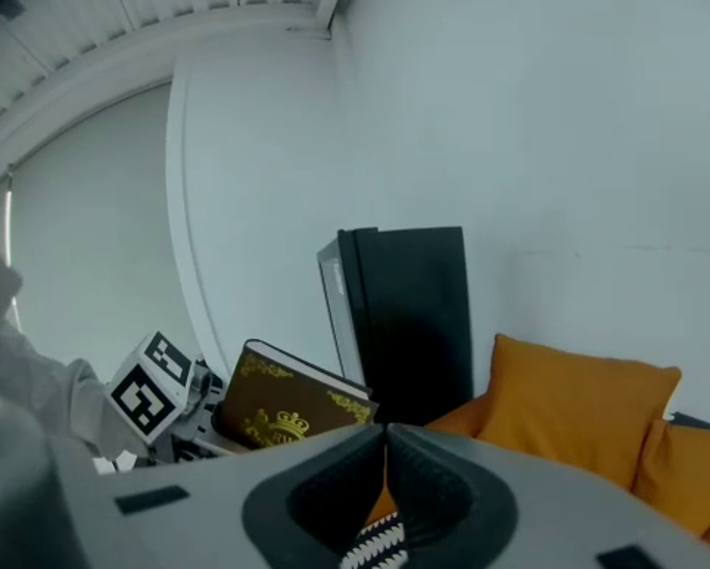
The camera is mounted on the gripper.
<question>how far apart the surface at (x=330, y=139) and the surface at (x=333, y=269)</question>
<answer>roughly 90.1 cm</answer>
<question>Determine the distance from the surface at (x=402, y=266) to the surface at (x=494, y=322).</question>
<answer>roughly 32.3 cm</answer>
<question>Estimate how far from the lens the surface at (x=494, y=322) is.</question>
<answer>roughly 57.3 cm</answer>
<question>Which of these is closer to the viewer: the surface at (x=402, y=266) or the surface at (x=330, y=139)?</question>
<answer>the surface at (x=402, y=266)</answer>
